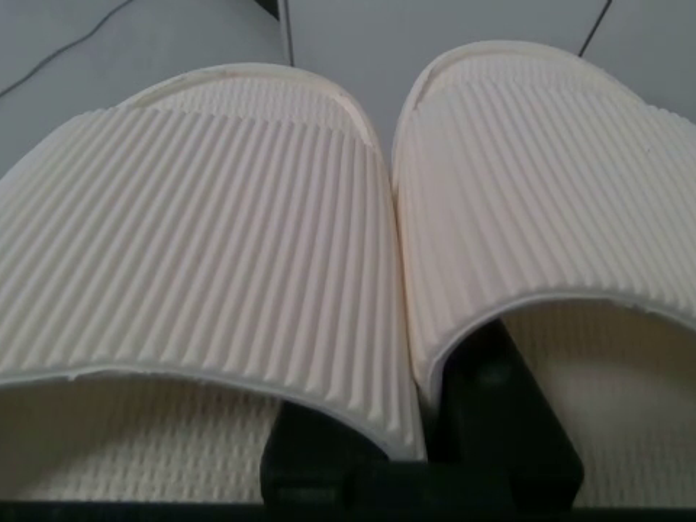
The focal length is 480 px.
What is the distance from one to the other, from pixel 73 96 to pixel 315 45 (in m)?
0.705

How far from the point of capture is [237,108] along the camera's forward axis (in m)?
0.158

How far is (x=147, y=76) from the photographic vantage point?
0.938m

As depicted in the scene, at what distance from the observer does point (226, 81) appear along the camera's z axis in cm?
17.0

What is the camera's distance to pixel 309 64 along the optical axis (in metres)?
0.479

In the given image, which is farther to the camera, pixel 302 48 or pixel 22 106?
pixel 22 106

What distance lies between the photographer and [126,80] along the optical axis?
93.7 cm

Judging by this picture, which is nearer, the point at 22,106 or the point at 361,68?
the point at 361,68

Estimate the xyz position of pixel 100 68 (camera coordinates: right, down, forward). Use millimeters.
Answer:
(-499, -388, 952)

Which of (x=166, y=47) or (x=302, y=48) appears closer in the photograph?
(x=302, y=48)

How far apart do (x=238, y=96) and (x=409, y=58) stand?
0.786 feet

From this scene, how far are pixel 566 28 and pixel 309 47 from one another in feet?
0.907

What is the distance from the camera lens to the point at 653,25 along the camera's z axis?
0.211 meters

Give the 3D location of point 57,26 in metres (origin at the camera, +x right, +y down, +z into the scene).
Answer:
(-0.621, -0.501, 1.009)

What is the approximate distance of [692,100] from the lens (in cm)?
21.5

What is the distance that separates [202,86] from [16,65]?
1.077 meters

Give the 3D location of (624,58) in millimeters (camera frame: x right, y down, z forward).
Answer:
(138, -101, 229)

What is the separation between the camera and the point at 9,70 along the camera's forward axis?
968 millimetres

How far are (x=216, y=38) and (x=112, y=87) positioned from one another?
9.04 inches

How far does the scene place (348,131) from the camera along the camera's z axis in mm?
154

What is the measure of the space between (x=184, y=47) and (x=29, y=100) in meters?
0.319
